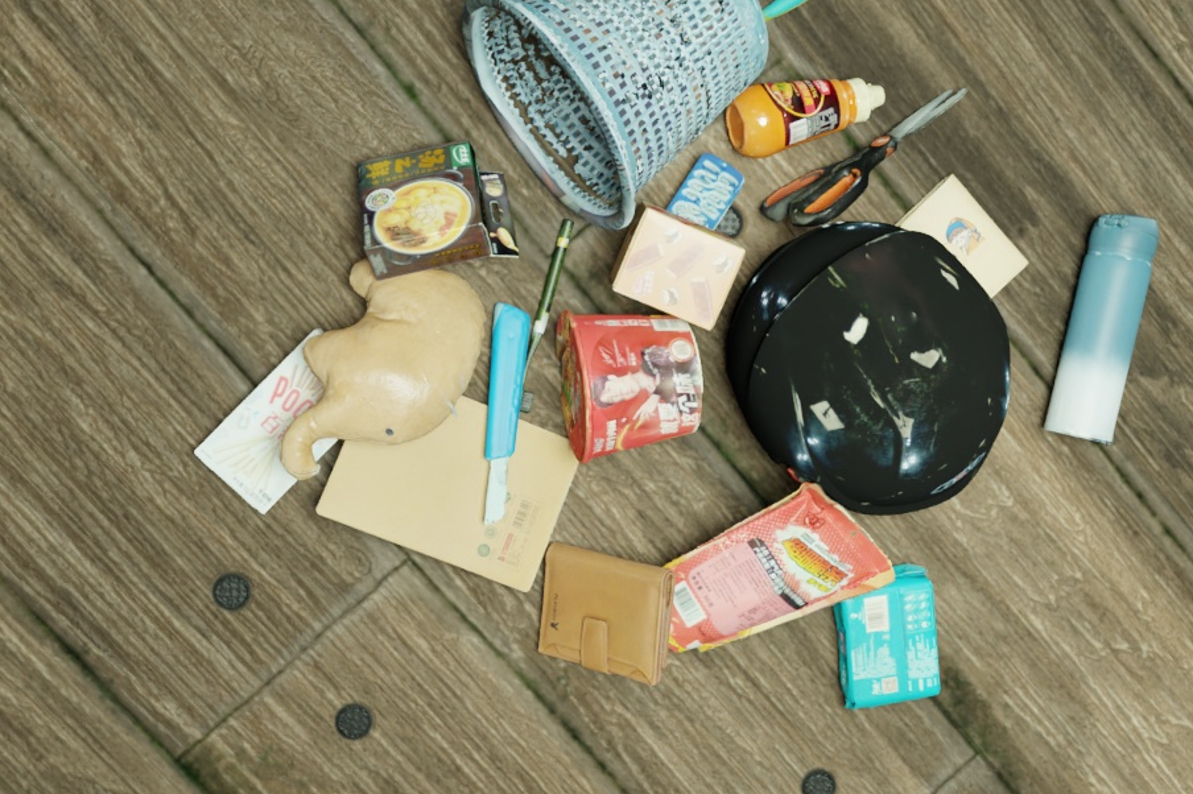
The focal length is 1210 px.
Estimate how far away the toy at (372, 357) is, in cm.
104.6
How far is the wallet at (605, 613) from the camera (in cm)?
110.5
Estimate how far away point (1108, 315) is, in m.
1.121
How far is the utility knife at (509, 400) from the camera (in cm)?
110.6
